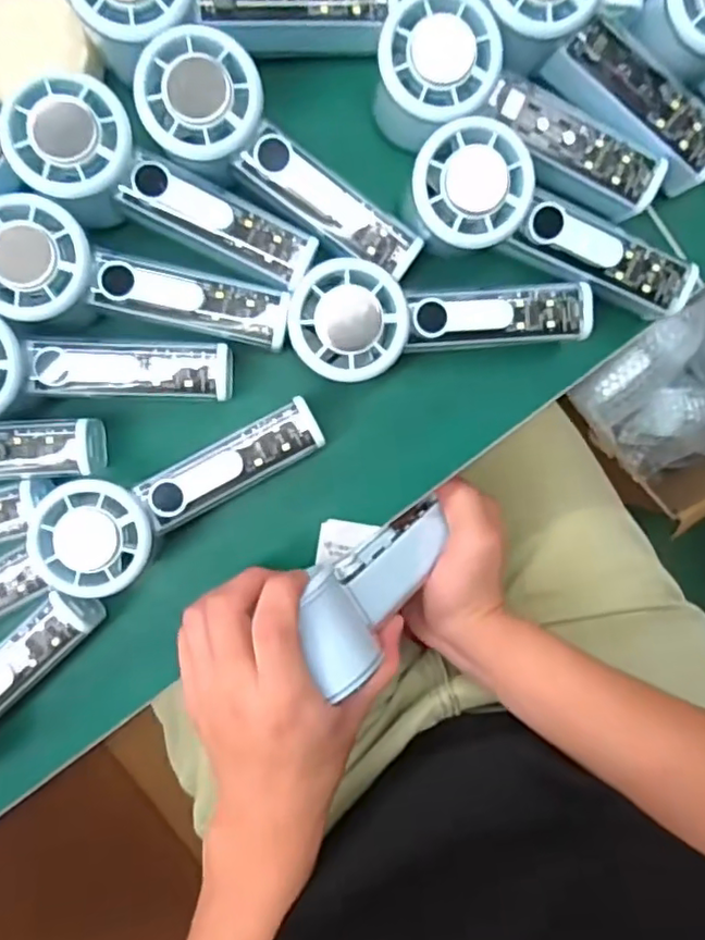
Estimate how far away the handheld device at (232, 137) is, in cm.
32.0
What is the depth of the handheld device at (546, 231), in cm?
32.8
